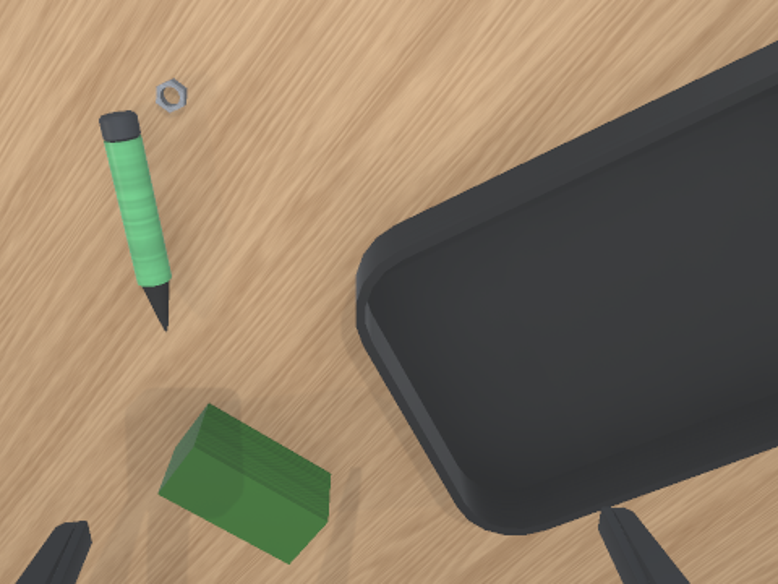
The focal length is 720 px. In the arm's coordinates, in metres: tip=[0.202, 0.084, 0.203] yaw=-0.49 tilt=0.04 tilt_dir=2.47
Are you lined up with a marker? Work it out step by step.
Marker: at (138, 206)
Spot straight below the gripper: (354, 183)
Error right in the image ≈ -0.077 m
Error up in the image ≈ -0.004 m
Image right, in the arm's axes = (cos(yaw), sin(yaw)) = (cos(-0.49), sin(-0.49)) = (0.882, -0.471)
Image up, in the arm's axes = (-sin(yaw), cos(yaw)) = (0.471, 0.882)
Move = error right × image right + error up × image up = -0.077 × (0.882, -0.471) + (-0.004) × (0.471, 0.882) = (-0.070, 0.033) m
New position = tip + move = (0.202, 0.084) + (-0.070, 0.033) = (0.132, 0.117) m
Distance to move = √((-0.070)² + 0.033²) = 0.077 m
Lined up (within 0.02 m)? 0.077 ≥ 0.02, so no
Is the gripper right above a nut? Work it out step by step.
Nut: at (164, 101)
Spot straight below the gripper: (354, 183)
Error right in the image ≈ -0.066 m
Error up in the image ≈ 0.032 m
Image right, in the arm's axes = (cos(yaw), sin(yaw)) = (cos(-0.49), sin(-0.49)) = (0.882, -0.471)
Image up, in the arm's axes = (-sin(yaw), cos(yaw)) = (0.471, 0.882)
Move = error right × image right + error up × image up = -0.066 × (0.882, -0.471) + 0.032 × (0.471, 0.882) = (-0.043, 0.059) m
New position = tip + move = (0.202, 0.084) + (-0.043, 0.059) = (0.159, 0.143) m
Distance to move = √((-0.043)² + 0.059²) = 0.073 m
Lined up (within 0.02 m)? 0.073 ≥ 0.02, so no
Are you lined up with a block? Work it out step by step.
Block: at (248, 485)
Spot straight below the gripper: (354, 183)
Error right in the image ≈ -0.043 m
Error up in the image ≈ -0.115 m
Image right, in the arm's axes = (cos(yaw), sin(yaw)) = (cos(-0.49), sin(-0.49)) = (0.882, -0.471)
Image up, in the arm's axes = (-sin(yaw), cos(yaw)) = (0.471, 0.882)
Move = error right × image right + error up × image up = -0.043 × (0.882, -0.471) + (-0.115) × (0.471, 0.882) = (-0.092, -0.081) m
New position = tip + move = (0.202, 0.084) + (-0.092, -0.081) = (0.110, 0.003) m
Distance to move = √((-0.092)² + (-0.081)²) = 0.123 m
Lined up (within 0.02 m)? 0.123 ≥ 0.02, so no
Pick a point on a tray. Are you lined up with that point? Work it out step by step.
Tray: at (634, 296)
Spot straight below the gripper: (354, 183)
Error right in the image ≈ 0.108 m
Error up in the image ≈ -0.045 m
Image right, in the arm's axes = (cos(yaw), sin(yaw)) = (cos(-0.49), sin(-0.49)) = (0.882, -0.471)
Image up, in the arm's axes = (-sin(yaw), cos(yaw)) = (0.471, 0.882)
Move = error right × image right + error up × image up = 0.108 × (0.882, -0.471) + (-0.045) × (0.471, 0.882) = (0.074, -0.091) m
New position = tip + move = (0.202, 0.084) + (0.074, -0.091) = (0.276, -0.007) m
Distance to move = √(0.074² + (-0.091)²) = 0.117 m
Lined up (within 0.02 m)? 0.117 ≥ 0.02, so no
